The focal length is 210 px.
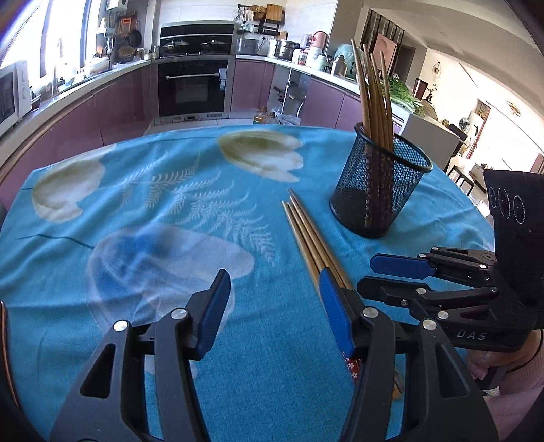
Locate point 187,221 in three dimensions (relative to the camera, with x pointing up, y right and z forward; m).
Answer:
(-0.002, -0.080, 0.182)

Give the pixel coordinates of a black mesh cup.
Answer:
(379, 184)

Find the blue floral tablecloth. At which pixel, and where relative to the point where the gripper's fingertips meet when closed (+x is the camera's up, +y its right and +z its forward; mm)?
[153,211], offset (43, -118, 51)

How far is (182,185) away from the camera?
214mm

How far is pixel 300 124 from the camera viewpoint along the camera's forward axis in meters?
1.414

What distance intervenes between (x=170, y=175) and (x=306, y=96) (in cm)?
136.1

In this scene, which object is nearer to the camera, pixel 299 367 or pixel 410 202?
pixel 299 367

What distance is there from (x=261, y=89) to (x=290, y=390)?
247.3 centimetres

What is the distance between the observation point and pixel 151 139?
246mm

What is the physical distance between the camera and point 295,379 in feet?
0.351

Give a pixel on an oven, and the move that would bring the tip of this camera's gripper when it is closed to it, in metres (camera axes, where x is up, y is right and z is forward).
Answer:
(194, 85), offset (1.430, -0.831, 1.603)

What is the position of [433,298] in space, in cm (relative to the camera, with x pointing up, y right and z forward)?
(-4.7, 9.6, 9.3)

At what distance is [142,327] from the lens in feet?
0.220

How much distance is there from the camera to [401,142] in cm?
19.6

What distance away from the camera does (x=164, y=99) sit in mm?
1713

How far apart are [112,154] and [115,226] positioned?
132 mm

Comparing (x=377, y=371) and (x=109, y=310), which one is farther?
(x=109, y=310)

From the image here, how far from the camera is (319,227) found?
8.11 inches

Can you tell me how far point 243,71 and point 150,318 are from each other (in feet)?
7.692

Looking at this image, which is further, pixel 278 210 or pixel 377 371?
pixel 278 210
